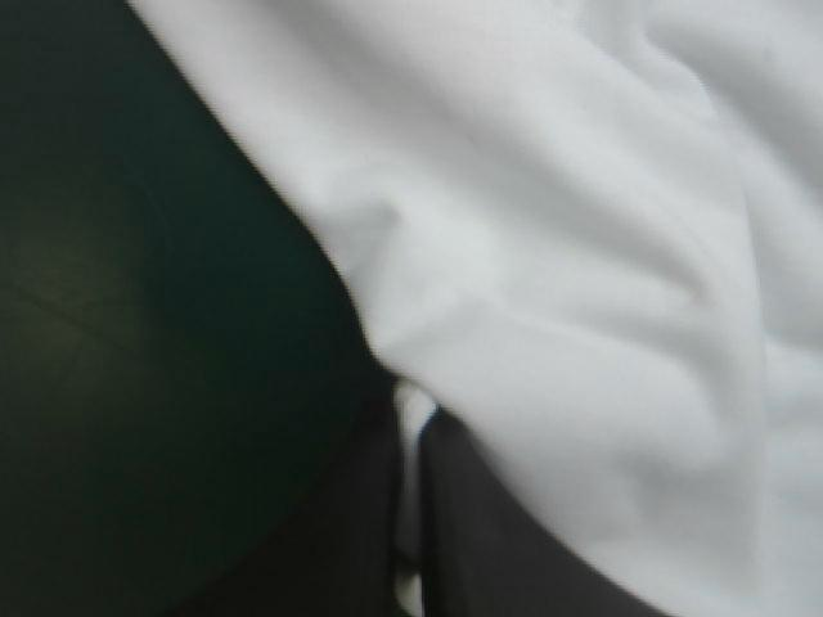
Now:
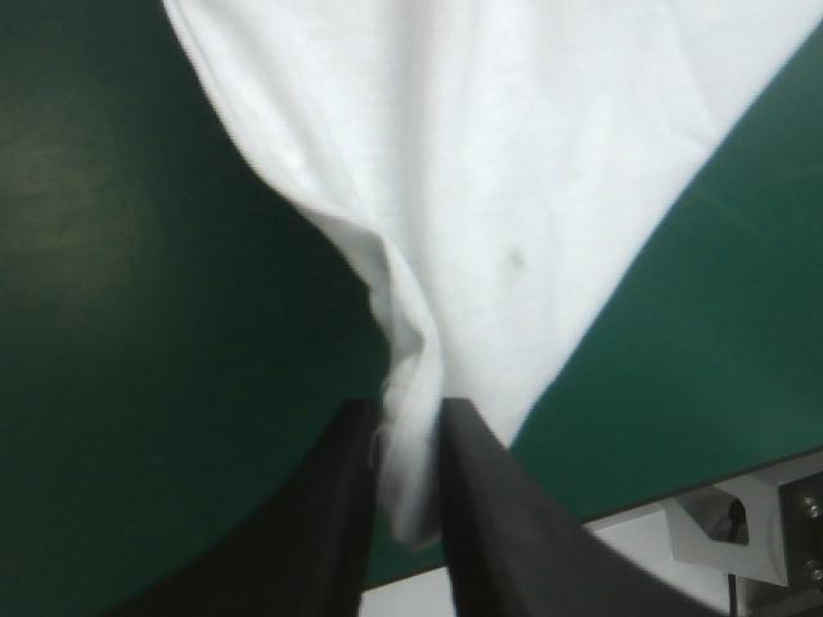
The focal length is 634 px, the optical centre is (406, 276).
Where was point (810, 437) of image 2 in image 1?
out of view
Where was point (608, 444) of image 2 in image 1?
out of view
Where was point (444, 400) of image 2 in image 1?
moved
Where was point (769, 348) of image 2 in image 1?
out of view
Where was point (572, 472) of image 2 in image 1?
out of view
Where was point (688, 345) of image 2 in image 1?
out of view
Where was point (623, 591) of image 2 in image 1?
on the gripper
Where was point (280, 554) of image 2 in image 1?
on the gripper
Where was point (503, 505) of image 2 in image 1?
on the gripper
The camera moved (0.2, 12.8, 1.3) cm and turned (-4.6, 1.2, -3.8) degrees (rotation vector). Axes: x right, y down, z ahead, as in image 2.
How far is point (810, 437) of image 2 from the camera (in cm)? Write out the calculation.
Same point in image 1: out of view, so can't triangulate
Depth by eye ≈ 20.8 cm
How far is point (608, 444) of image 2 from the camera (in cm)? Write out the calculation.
Same point in image 1: out of view, so can't triangulate
Depth by eye ≈ 19.8 cm
